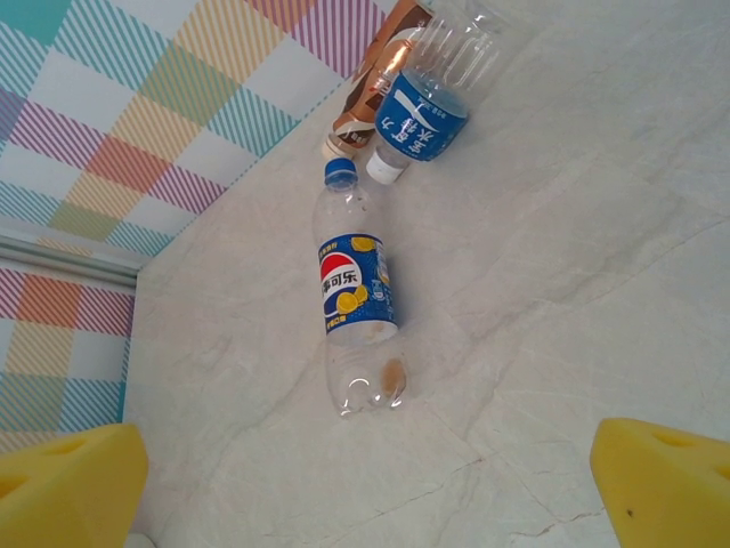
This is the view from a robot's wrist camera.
Q: If the brown-labelled bottle at 376,74 stays put, does the gripper need to shift left to align with it? Reply YES or NO.
A: NO
Q: Based on this camera view, which vertical direction (up or down) moves the gripper toward the brown-labelled bottle at 376,74?
A: Up
Q: Should the robot move its gripper left or right to get away from the blue-labelled bottle at 422,115?
A: Left
Q: Can you tell me whether moving the gripper 400 mm forward would bring its fingertips beyond the blue-labelled bottle at 422,115? Reply YES or NO.
A: YES
Q: As seen in this image, should the gripper go up or down to move away from the blue-labelled bottle at 422,115?
A: Down
